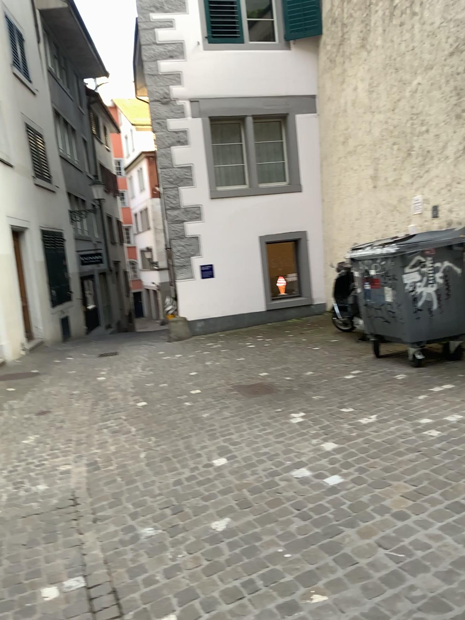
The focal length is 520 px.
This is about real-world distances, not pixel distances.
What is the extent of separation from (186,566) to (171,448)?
1619 mm

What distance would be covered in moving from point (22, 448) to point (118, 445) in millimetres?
844

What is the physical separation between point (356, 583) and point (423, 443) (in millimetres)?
1374

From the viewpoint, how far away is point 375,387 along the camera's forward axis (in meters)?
4.64

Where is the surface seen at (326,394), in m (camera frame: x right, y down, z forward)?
(0.87, 0.84, 4.72)

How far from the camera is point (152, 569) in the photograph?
2471 mm

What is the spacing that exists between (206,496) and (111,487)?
76 centimetres

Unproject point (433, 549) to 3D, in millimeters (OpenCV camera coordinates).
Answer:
(865, 1056, 2209)

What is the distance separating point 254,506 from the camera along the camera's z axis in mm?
2871

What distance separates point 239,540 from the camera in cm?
256

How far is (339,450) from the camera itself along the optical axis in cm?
340

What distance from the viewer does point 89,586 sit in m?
2.44

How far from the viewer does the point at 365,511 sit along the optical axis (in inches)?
102

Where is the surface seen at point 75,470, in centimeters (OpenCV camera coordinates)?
(-116, 124, 383)

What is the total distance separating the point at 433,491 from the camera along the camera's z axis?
8.76 feet

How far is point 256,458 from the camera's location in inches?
140
